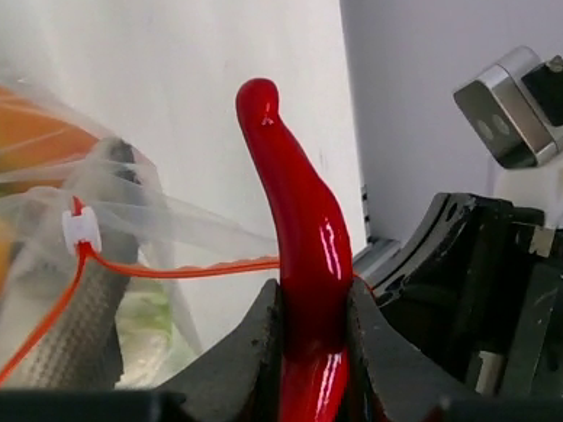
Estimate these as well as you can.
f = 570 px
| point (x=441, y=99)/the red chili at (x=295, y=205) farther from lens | Point (x=441, y=99). |
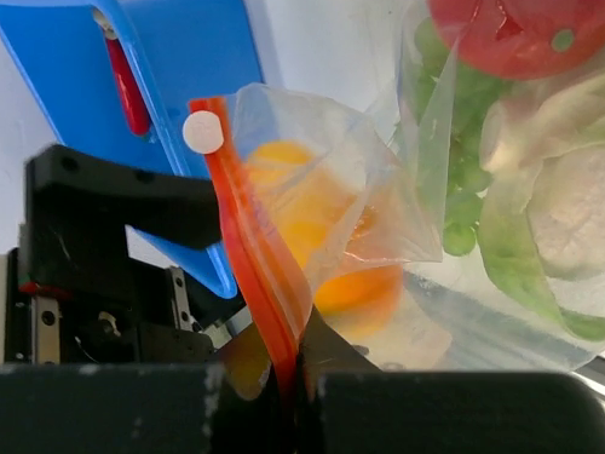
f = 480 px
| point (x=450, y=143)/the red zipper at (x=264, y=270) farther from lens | Point (x=450, y=143). |
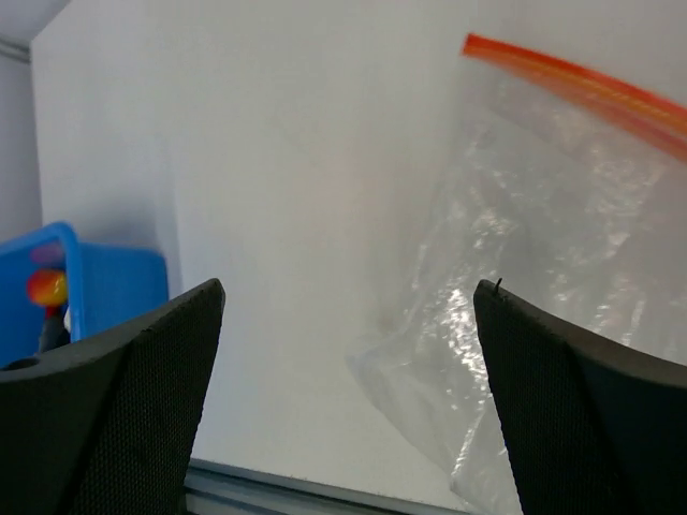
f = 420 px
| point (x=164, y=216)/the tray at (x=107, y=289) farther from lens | Point (x=164, y=216). |
